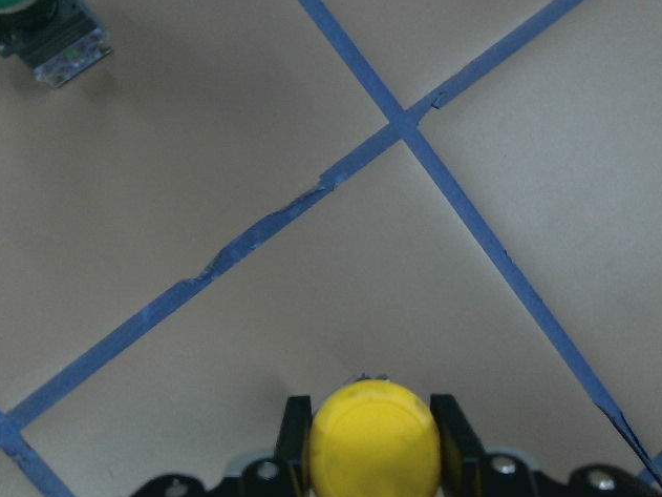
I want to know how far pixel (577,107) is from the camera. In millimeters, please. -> 263 mm
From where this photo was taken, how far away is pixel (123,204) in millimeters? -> 229 mm
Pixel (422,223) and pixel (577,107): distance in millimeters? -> 108 mm
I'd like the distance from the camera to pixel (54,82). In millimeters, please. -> 219 mm
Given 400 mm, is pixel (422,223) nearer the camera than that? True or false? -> true
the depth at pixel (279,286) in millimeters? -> 240 mm
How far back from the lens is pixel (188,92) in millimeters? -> 234 mm
